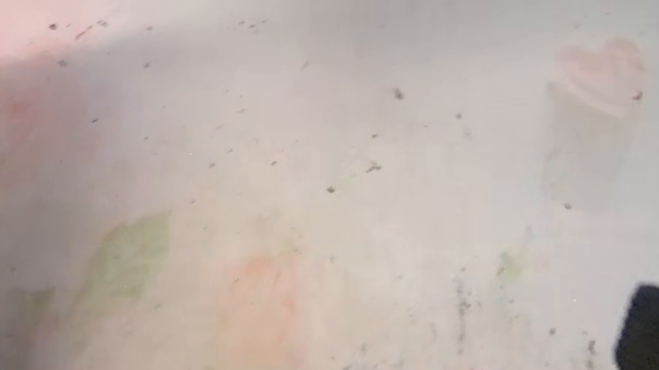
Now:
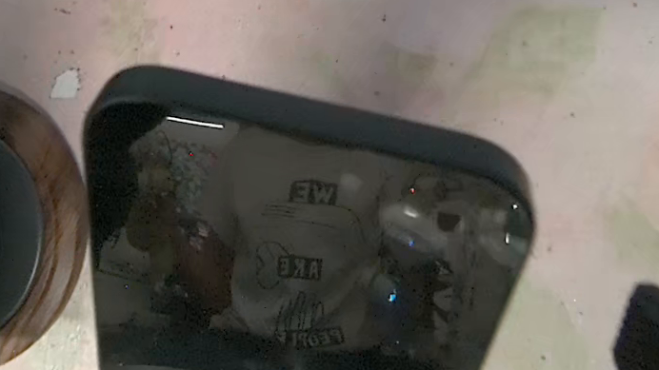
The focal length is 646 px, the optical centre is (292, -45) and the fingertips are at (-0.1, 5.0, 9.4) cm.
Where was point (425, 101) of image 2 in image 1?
[46, 329]
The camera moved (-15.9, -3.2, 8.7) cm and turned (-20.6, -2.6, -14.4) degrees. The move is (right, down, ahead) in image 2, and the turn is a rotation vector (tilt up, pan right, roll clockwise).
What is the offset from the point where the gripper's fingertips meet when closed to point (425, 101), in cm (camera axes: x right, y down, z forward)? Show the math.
Match in image 1: (46, 329)
Lens distortion: small
With the camera's turn undone = (46, 329) rotated by (20.6, 2.6, 14.4) degrees = (56, 4)
Disparity in x = 56 - 425 = -369 px
Pixels from centre = 56 - 292 = -236 px
Depth = (focal length × move right - pixels from centre × move ahead) / disparity = (646 × (-15.9) - (-236) × 8.7) / (-369) = (-10271.4 - (-2053.2)) / (-369) = -8218.2 / (-369) = 22.3 cm
Right of the camera ≈ 4.6 cm
Down from the camera ≈ 4.7 cm
From the fingertips = (right, down, depth) - fingertips = (4.6, 4.7, 22.3) - (-0.1, 5.0, 9.4) = (4.7, -0.3, 12.9) cm
Between the fingers? no
